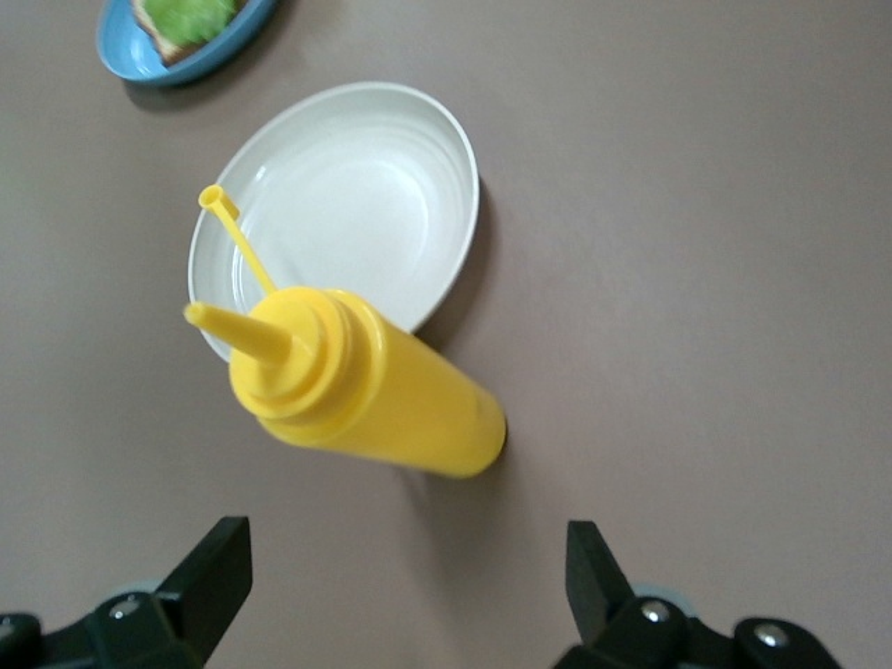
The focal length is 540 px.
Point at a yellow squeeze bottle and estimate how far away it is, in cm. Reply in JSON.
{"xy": [329, 377], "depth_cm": 13.9}
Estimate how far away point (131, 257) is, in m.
0.416
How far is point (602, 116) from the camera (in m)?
0.309
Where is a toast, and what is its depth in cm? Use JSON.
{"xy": [172, 52], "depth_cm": 44.9}
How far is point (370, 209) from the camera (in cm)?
34.1
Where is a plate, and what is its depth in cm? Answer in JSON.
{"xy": [354, 188], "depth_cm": 35.0}
